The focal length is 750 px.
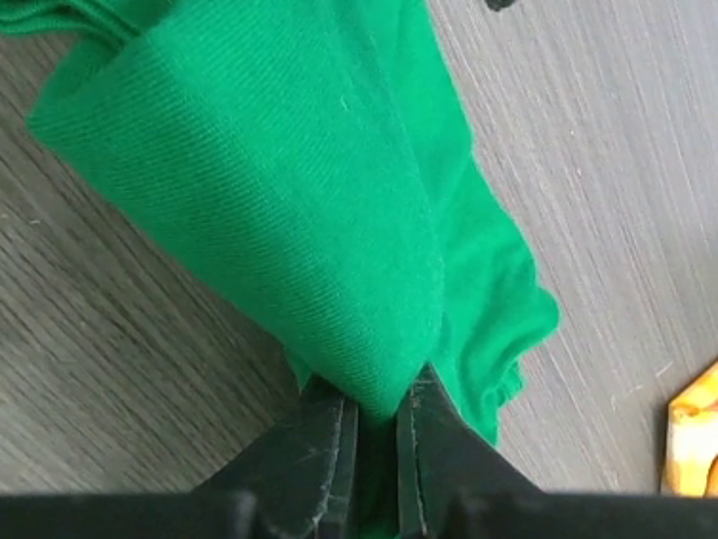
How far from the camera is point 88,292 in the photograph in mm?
205

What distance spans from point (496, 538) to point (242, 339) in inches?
8.16

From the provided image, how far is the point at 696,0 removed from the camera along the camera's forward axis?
1.734 ft

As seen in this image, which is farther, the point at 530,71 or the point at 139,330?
the point at 530,71

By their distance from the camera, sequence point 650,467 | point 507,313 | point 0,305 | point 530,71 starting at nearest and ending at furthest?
1. point 0,305
2. point 507,313
3. point 530,71
4. point 650,467

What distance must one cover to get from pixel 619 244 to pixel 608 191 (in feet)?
0.114

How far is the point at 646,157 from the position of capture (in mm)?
467

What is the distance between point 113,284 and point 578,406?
0.283m

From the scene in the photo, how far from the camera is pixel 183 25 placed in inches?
3.50

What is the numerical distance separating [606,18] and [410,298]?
36.6cm

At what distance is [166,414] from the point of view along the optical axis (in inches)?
8.76

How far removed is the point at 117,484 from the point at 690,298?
0.444 m

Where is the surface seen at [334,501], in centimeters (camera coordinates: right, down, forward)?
(-0.3, 2.6, 8.2)

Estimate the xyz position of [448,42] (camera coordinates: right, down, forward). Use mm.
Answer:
(38, -96, 318)

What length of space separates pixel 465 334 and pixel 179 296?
11.7cm

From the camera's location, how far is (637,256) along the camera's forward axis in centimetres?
46.1

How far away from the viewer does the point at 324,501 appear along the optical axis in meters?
0.077

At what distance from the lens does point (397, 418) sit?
119 millimetres

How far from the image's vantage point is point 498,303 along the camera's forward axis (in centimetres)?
29.3

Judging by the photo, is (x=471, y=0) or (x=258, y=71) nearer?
(x=258, y=71)

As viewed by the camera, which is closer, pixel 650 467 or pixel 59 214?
pixel 59 214

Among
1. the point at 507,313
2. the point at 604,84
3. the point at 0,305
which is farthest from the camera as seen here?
the point at 604,84

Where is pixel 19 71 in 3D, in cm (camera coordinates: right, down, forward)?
(-8.5, -5.0, 19.1)
